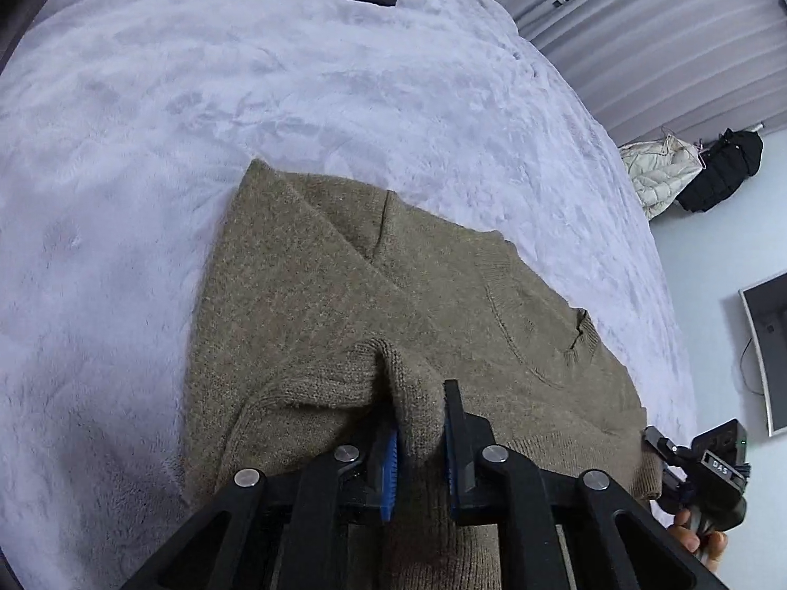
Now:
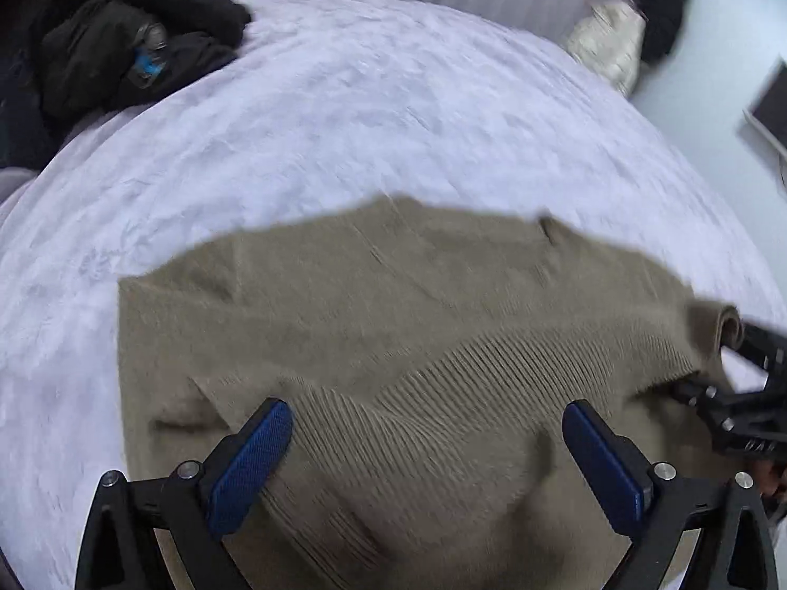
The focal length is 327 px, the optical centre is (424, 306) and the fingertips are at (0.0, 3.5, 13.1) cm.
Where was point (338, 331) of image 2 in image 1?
[454, 344]
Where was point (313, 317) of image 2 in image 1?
[440, 322]
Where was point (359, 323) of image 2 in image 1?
[467, 344]
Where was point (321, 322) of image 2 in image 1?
[445, 329]
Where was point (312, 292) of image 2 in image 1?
[441, 296]
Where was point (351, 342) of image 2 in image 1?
[461, 359]
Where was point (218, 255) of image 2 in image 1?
[369, 208]
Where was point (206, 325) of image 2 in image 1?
[352, 278]
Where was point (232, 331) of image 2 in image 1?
[378, 301]
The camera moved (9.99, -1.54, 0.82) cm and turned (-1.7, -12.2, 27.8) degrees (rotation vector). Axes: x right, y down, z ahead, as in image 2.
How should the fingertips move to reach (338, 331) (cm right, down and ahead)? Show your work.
Match in image 1: (454, 344)
Lens distortion: small
Corrected for the turn = (454, 344) rotated by (1.7, 12.2, -27.8) degrees = (537, 300)
Shift in x = 537 − 338 = 199 px
Pixels from centre = 537 − 424 = 113 px
Depth = (focal length × move right − pixels from centre × move ahead) / shift = (327 × 9.99 − 113 × 0.82) / 199 = (3266.73 − 92.66) / 199 = 3174.07 / 199 = 16.0 cm
Right of the camera = (x − centre x) × depth / focal length = (338 − 424) × 16.0 / 327 = -4.2 cm
Down from the camera = (y − centre y) × depth / focal length = (331 − 306) × 16.0 / 327 = 1.2 cm
From the fingertips = (right, down, depth) − fingertips = (-4.2, 1.2, 16.0) − (0.0, 3.5, 13.1) = (-4.2, -2.3, 2.9) cm
Between the fingers? no
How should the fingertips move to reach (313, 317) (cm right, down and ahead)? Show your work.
Match in image 1: (440, 322)
Lens distortion: small
Corrected for the turn = (440, 322) rotated by (1.7, 12.2, -27.8) degrees = (512, 286)
Shift in x = 512 − 313 = 199 px
Pixels from centre = 512 − 424 = 88 px
Depth = (focal length × move right − pixels from centre × move ahead) / shift = (327 × 9.99 − 88 × 0.82) / 199 = (3266.73 − 72.16) / 199 = 3194.57 / 199 = 16.1 cm
Right of the camera ≈ -5.7 cm
Down from the camera ≈ 0.6 cm
From the fingertips = (right, down, depth) − fingertips = (-5.7, 0.6, 16.1) − (0.0, 3.5, 13.1) = (-5.7, -2.9, 3.0) cm
Between the fingers? no
